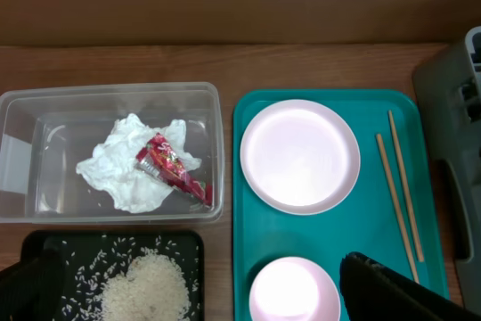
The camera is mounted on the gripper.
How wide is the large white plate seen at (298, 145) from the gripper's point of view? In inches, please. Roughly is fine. 7 in or so.
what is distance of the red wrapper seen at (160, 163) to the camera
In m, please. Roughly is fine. 0.43 m.
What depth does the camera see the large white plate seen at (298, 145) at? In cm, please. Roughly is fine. Estimated at 48 cm.
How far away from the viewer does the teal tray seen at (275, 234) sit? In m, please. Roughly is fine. Around 0.45 m.
